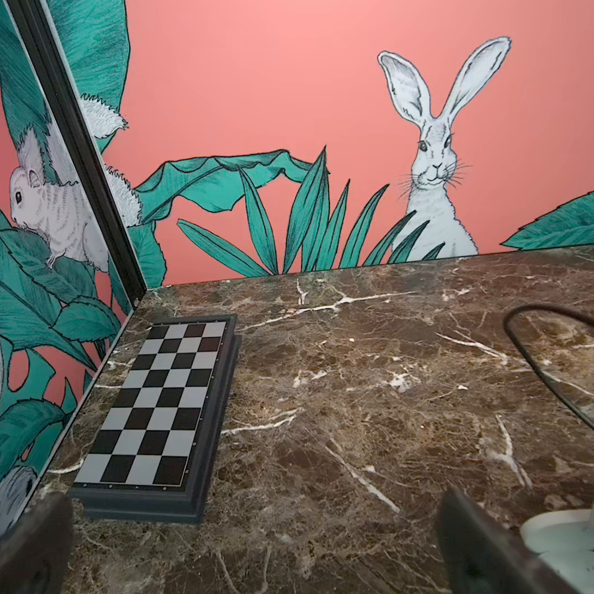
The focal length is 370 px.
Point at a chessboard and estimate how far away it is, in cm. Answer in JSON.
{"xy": [145, 473], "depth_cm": 35.3}
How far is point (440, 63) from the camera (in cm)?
50.4
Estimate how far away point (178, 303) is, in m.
0.647
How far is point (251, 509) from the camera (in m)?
0.347
